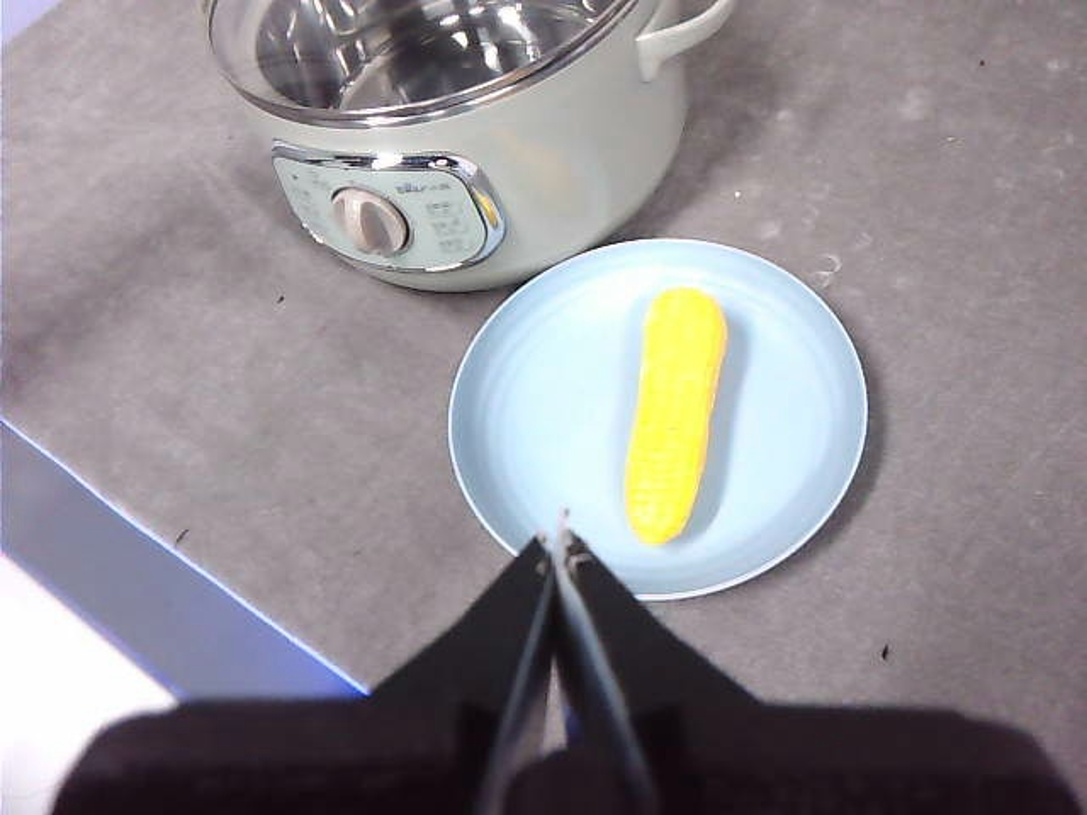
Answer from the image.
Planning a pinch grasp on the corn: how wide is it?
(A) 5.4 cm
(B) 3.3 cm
(B) 3.3 cm
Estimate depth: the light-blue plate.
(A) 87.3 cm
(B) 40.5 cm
(B) 40.5 cm
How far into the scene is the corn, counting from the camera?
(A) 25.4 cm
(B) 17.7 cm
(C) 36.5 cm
(C) 36.5 cm
